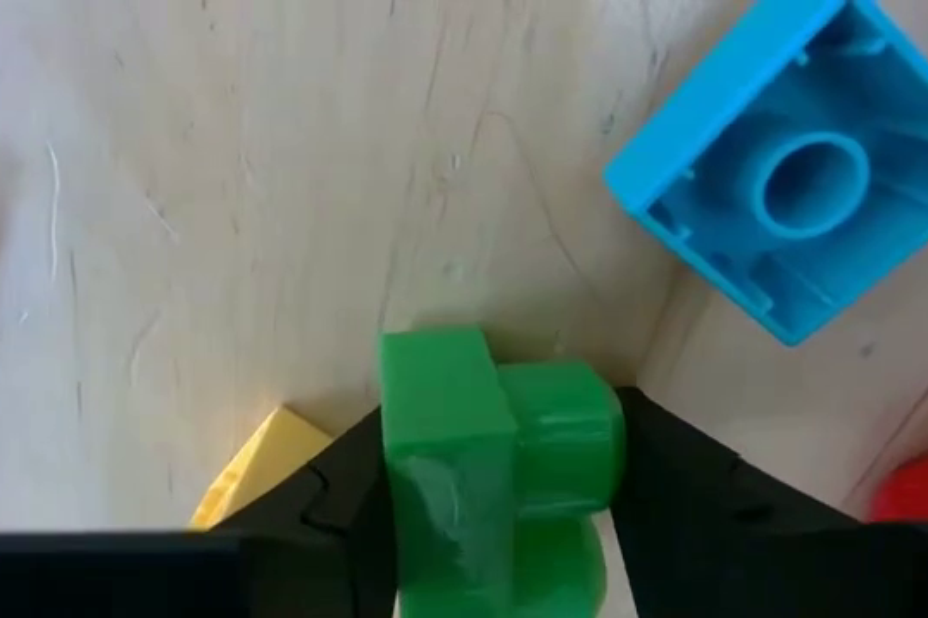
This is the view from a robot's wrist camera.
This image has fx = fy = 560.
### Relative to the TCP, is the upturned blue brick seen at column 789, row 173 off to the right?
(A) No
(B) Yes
B

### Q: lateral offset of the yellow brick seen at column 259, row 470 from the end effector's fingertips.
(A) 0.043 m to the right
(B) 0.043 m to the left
B

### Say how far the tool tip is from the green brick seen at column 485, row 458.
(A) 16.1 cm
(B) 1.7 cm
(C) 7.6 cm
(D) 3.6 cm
D

